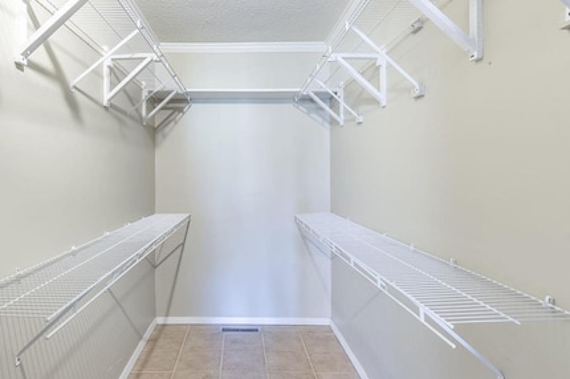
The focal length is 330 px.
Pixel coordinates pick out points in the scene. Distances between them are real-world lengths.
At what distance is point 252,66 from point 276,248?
151 cm

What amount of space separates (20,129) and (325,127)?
2220 mm

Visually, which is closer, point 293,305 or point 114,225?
point 114,225

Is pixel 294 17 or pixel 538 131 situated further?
pixel 294 17

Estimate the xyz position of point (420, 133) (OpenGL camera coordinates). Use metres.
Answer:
(0.55, 0.24, -1.46)

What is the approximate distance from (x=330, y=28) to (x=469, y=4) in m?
1.40

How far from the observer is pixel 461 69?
1.19m

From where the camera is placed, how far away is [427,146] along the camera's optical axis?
1.42 metres

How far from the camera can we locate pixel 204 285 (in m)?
2.76

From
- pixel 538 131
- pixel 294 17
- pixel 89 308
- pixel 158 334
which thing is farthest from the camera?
pixel 158 334

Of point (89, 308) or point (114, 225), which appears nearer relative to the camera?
point (89, 308)

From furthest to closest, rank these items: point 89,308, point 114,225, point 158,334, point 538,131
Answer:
point 158,334
point 114,225
point 89,308
point 538,131

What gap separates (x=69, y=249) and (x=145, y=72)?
153 cm

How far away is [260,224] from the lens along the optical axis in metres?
2.79

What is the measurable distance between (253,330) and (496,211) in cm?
216

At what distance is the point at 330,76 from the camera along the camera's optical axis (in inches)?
95.7

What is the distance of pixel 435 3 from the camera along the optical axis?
1335 mm

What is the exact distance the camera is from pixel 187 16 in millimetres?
2026

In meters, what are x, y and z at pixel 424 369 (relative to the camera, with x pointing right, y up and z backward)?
(0.54, -0.71, -1.48)

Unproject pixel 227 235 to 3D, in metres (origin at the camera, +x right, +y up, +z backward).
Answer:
(-0.50, -0.37, -2.76)

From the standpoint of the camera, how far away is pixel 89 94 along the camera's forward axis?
4.89ft

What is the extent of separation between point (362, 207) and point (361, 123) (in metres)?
0.52

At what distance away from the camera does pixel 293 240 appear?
112 inches
